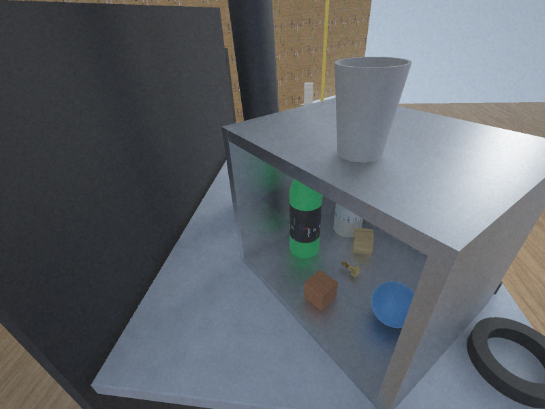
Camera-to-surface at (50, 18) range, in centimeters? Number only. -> 33.7
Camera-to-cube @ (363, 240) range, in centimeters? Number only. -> 55.2
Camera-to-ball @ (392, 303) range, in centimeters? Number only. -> 40.4
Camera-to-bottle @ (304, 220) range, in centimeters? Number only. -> 51.5
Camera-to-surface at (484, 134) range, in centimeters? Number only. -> 37.1
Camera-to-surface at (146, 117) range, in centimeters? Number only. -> 54.1
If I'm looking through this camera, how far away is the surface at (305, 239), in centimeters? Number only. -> 54.0
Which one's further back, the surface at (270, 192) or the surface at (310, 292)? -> surface at (270, 192)
